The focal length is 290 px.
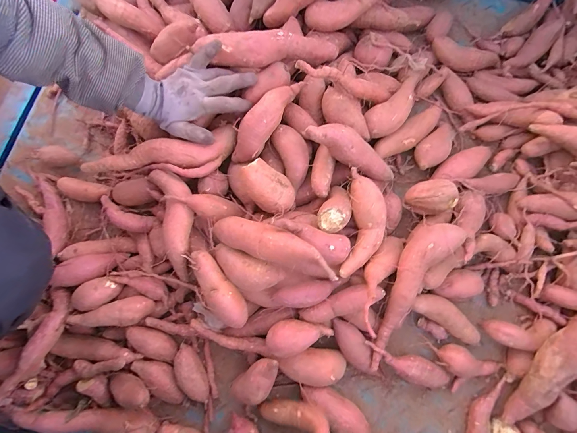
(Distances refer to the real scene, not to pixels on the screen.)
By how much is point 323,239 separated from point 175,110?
0.28 metres

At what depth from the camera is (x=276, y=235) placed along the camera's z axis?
0.38 metres

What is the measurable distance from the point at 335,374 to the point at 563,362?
0.29 meters

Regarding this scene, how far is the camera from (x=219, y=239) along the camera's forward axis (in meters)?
0.41

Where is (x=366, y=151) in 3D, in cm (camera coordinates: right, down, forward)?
(11.5, -9.6, 42.9)

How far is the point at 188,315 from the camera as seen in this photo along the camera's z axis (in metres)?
0.46

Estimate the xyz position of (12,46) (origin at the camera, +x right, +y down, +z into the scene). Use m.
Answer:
(-0.288, -0.177, 0.302)

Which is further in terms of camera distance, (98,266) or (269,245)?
(98,266)

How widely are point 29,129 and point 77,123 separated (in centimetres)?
9.1

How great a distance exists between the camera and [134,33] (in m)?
0.52

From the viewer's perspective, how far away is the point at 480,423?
0.42 m

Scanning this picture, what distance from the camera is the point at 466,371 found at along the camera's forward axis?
419 mm

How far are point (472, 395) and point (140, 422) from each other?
496mm

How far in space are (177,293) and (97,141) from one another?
32.2 cm

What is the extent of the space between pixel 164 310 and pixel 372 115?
1.458 feet

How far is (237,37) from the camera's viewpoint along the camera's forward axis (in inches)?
16.36

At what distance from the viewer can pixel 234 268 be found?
39.1cm

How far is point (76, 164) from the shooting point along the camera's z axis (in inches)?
20.74

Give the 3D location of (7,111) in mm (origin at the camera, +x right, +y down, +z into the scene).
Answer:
(-553, -208, 572)

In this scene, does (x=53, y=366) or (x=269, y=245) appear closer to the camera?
(x=269, y=245)

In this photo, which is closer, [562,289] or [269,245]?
[269,245]
